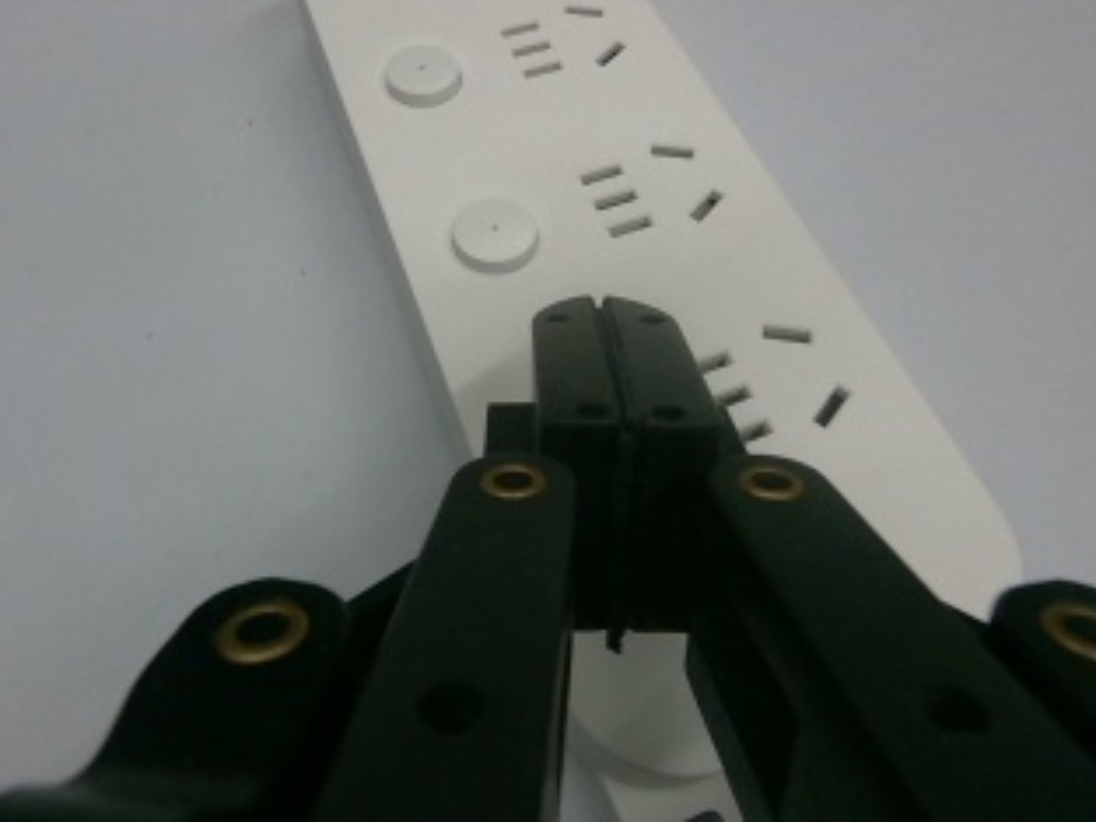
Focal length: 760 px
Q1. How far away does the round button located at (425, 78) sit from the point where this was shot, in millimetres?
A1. 144mm

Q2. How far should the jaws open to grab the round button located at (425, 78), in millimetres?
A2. 14mm

